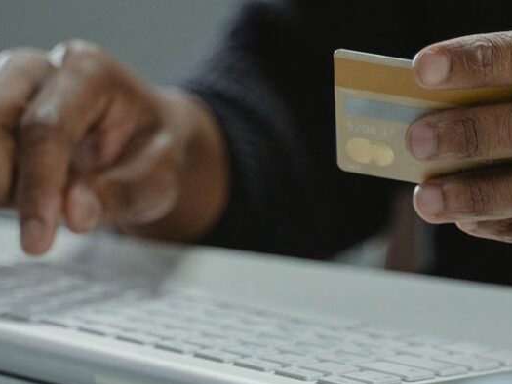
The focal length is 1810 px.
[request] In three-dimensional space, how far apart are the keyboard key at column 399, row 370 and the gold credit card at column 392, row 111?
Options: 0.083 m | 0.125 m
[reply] 0.083 m
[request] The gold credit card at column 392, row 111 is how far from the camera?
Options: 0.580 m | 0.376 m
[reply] 0.580 m
